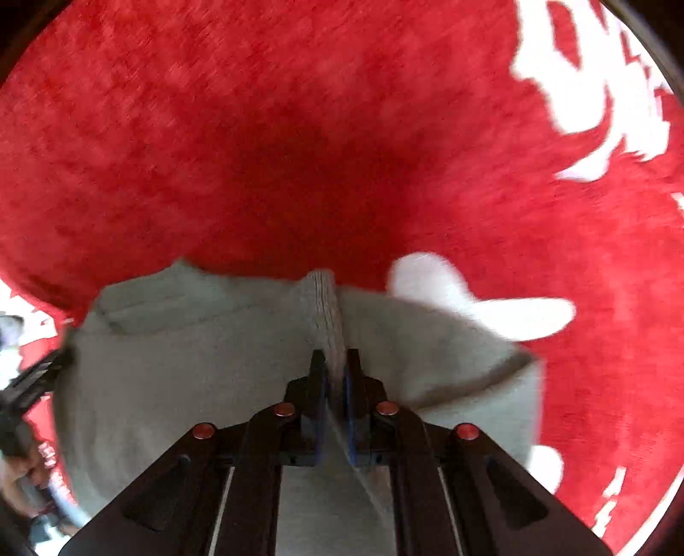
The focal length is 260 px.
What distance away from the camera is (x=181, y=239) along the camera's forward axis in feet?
0.533

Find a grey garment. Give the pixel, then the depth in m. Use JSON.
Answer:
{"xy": [205, 363], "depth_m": 0.151}

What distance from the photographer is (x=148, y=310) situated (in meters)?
0.169

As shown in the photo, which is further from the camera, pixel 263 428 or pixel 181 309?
pixel 181 309

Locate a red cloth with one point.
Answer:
(299, 128)

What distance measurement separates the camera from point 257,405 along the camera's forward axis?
13.5 cm

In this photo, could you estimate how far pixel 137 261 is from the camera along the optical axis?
0.551ft

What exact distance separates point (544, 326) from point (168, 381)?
0.255 metres

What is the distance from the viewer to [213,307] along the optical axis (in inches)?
6.29

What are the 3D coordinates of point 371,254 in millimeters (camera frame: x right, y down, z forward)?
(20, -22, 149)

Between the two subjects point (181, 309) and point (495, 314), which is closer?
point (495, 314)

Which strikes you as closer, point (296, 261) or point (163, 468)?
point (163, 468)

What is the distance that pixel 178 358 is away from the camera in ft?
0.512

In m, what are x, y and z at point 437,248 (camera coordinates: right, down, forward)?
(0.059, -0.026, 0.144)

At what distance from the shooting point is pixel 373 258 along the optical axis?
149mm

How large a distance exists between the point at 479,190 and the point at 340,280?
0.331ft

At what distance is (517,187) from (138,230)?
0.275 meters

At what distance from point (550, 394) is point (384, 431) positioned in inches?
4.89

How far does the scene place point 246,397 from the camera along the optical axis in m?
0.138
